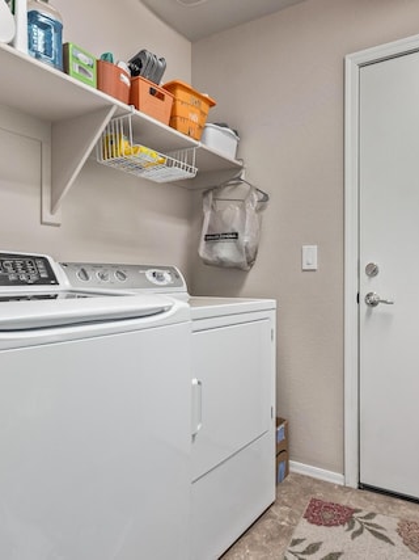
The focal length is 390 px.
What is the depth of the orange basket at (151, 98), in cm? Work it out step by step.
Opposite edges: (130, 88), (172, 111)
Real span ≈ 19.8 cm
Span in the image = √((172 − 130)² + (111 − 88)²) = 48 px
Distance = focal length × real span / span in the image = 390 × 19.8 / 48 = 160.9 cm
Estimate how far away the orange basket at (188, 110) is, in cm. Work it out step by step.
Opposite edges: (161, 86), (209, 111)
Real span ≈ 25.2 cm
Span in the image = √((209 − 161)² + (111 − 86)²) = 54 px
Distance = focal length × real span / span in the image = 390 × 25.2 / 54 = 182.0 cm
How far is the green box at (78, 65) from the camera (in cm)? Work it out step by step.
Opposite edges: (65, 43), (95, 87)
Real span ≈ 18.6 cm
Span in the image = √((95 − 65)² + (87 − 43)²) = 53 px
Distance = focal length × real span / span in the image = 390 × 18.6 / 53 = 136.9 cm
